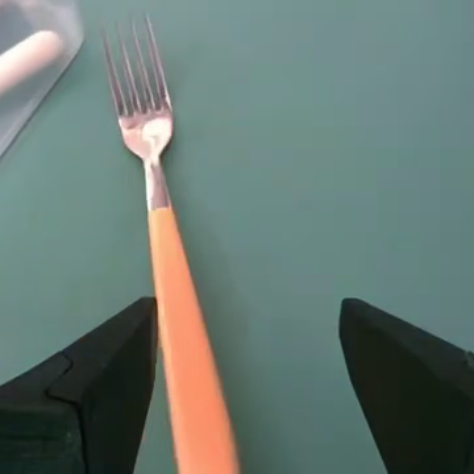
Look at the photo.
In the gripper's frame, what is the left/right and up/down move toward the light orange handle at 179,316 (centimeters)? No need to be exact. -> left: 2cm, then down: 2cm
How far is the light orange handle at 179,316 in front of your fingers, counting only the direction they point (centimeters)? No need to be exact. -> ~4cm
